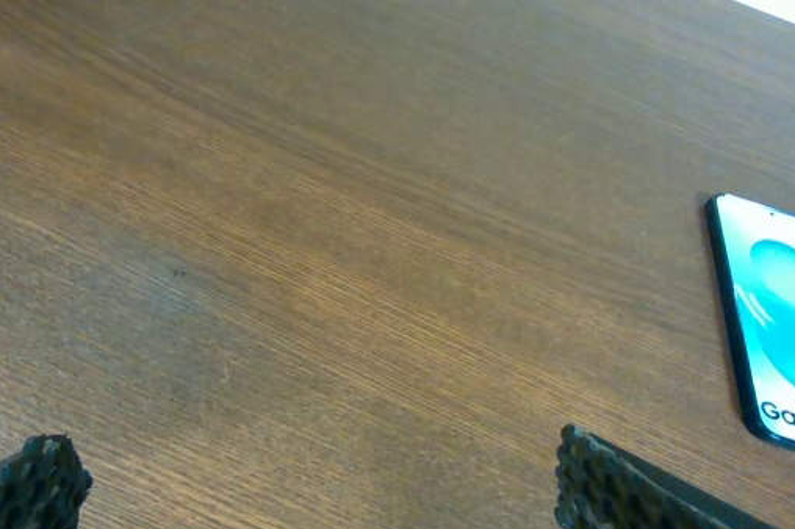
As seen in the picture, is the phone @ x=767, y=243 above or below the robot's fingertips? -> Above.
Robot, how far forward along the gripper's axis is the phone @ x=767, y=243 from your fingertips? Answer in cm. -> 20.3 cm.
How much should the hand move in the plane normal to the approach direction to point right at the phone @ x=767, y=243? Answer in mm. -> 258 mm to the right, 36 mm down.
